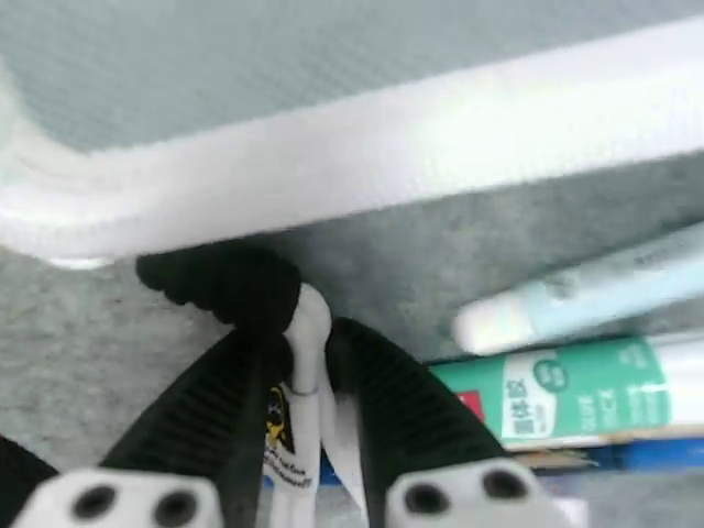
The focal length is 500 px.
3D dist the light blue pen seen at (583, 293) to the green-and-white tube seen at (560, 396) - 3.3 centimetres
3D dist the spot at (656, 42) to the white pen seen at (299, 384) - 9.7 centimetres
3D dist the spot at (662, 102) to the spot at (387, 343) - 7.0 centimetres
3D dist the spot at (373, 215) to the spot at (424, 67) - 2.9 centimetres
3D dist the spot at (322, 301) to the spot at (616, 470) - 9.3 centimetres
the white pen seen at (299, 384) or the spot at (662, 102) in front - the spot at (662, 102)
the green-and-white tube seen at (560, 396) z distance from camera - 11.8 centimetres
